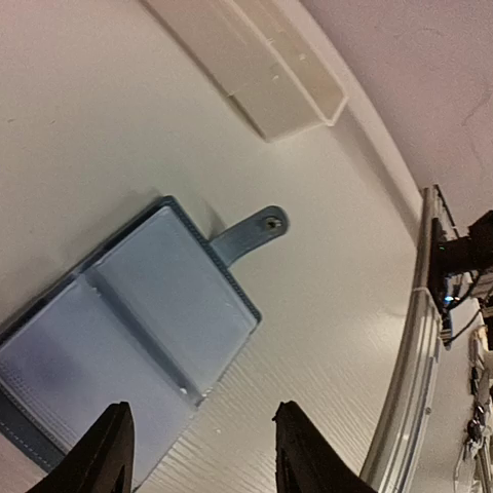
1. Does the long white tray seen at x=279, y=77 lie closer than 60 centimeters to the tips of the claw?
Yep.
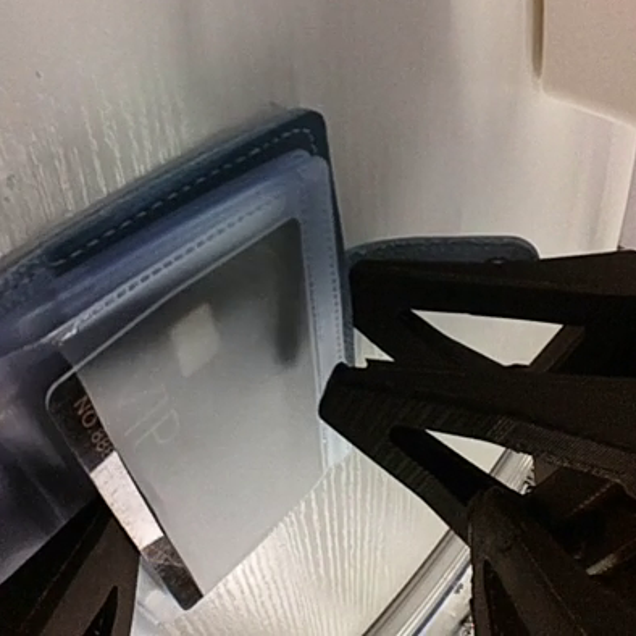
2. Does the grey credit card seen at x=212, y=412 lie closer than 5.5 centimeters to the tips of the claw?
Yep.
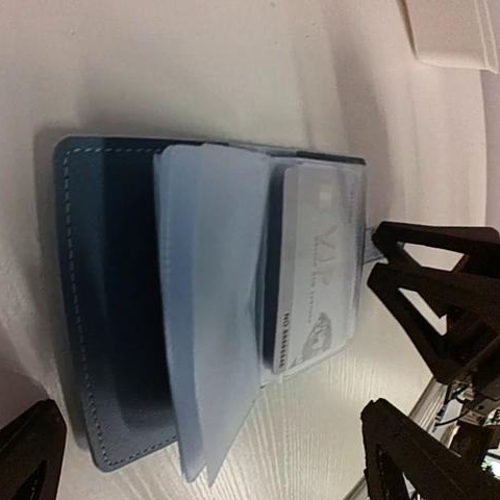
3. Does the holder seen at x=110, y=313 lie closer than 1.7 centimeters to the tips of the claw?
Nope.
